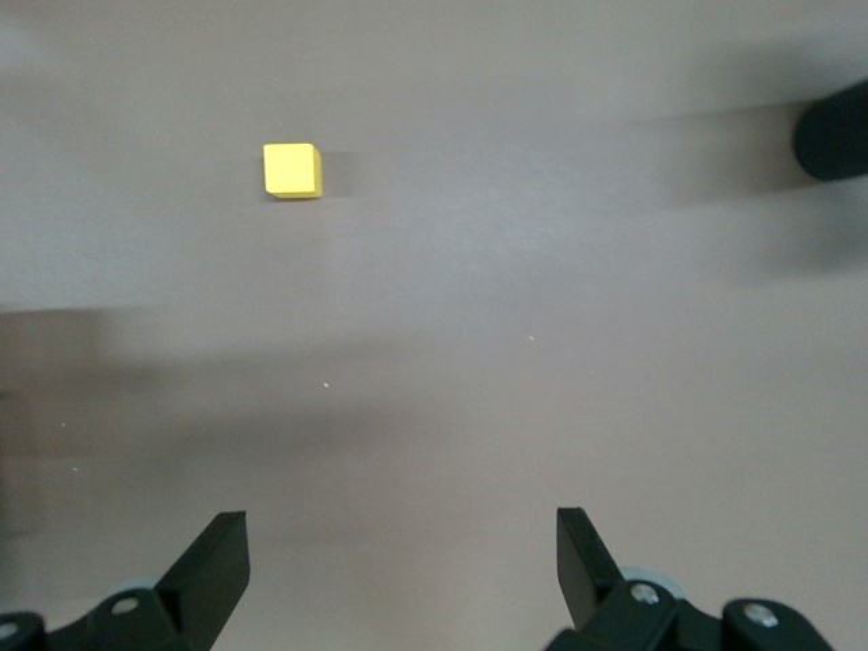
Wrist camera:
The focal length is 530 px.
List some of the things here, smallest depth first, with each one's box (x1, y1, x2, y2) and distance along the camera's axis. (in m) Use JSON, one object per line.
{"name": "yellow cube", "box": [263, 144, 323, 198], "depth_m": 0.534}
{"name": "black cylinder", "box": [793, 81, 868, 180], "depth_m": 0.535}

